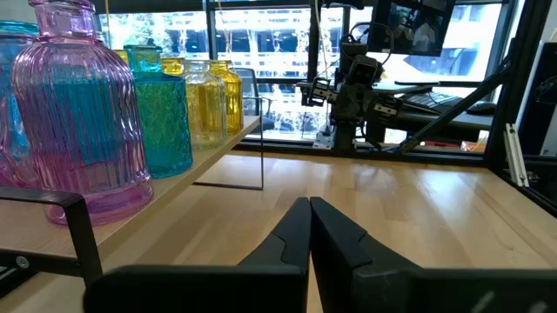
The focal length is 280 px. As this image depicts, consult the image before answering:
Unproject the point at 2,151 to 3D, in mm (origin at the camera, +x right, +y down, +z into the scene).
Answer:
(-232, -7, 232)

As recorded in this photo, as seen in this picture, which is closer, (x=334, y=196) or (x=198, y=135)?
(x=198, y=135)

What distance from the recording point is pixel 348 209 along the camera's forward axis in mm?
483

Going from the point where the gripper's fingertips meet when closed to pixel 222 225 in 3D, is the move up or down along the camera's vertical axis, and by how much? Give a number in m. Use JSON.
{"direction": "down", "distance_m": 0.083}

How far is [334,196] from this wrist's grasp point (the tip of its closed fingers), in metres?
0.436

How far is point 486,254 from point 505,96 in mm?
429

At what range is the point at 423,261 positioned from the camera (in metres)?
0.358

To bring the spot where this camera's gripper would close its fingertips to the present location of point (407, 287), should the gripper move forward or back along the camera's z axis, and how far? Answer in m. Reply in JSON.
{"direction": "back", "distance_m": 0.071}

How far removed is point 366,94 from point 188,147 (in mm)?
395

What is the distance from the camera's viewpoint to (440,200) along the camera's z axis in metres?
0.516

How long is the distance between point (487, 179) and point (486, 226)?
0.229 metres

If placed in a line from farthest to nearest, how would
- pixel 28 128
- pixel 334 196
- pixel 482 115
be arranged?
pixel 482 115 > pixel 334 196 > pixel 28 128

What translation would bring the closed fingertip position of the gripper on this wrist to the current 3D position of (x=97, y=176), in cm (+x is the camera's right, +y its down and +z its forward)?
(-14.6, -0.7, 9.8)

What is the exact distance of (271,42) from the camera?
5.847 feet

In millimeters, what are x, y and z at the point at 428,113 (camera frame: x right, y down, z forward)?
(363, -114, 689)

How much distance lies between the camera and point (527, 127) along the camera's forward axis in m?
1.034

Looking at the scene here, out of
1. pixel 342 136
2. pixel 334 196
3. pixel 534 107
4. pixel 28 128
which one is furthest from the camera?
pixel 534 107

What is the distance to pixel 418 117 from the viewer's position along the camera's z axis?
67.2cm

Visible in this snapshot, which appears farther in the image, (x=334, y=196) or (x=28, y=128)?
(x=334, y=196)

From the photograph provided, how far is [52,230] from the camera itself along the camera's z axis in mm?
185

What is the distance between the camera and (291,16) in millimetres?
1720

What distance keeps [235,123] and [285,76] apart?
1.486 meters

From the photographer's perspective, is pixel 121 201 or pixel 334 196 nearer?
pixel 121 201

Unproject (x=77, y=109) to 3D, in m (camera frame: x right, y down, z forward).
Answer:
(-0.142, -0.035, 0.195)

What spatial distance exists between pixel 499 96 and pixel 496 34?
1.428 meters

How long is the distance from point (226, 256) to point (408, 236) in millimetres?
262

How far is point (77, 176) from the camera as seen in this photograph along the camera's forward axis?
0.204 meters
